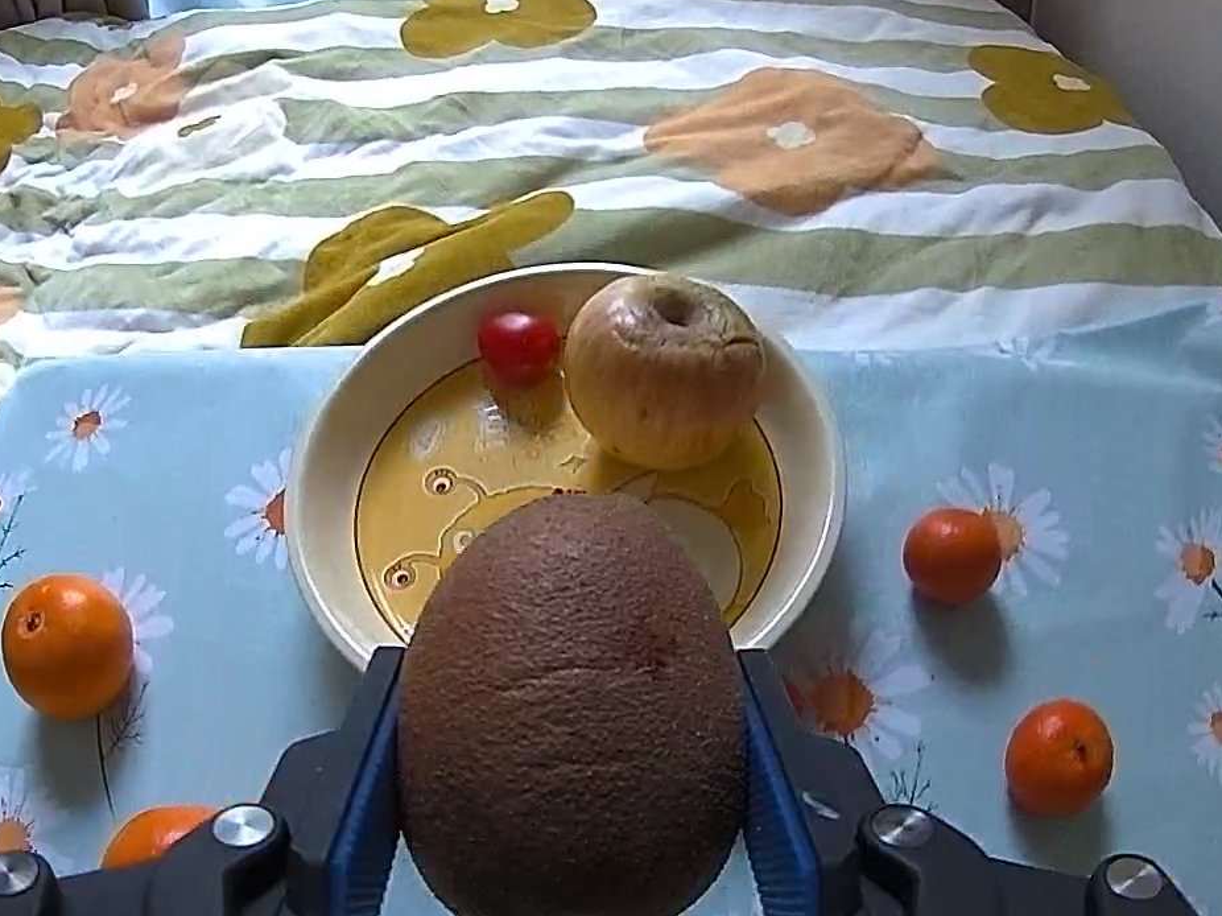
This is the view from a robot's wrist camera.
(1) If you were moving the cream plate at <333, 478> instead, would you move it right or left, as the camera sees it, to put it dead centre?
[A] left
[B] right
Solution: [B]
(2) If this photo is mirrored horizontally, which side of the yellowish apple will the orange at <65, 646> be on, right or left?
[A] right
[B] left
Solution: [A]
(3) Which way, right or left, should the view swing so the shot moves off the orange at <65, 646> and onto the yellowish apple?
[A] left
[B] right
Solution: [B]
